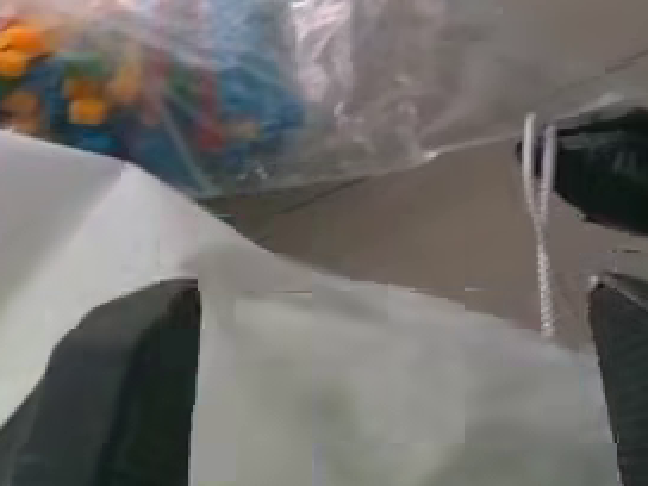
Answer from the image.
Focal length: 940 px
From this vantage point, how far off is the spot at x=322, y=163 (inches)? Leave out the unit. 12
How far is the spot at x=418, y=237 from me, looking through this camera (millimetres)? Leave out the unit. 301
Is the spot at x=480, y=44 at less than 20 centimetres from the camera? no
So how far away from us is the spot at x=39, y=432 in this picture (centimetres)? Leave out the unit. 7
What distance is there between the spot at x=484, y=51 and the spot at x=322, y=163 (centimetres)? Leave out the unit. 12
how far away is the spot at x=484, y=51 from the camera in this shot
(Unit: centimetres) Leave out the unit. 40
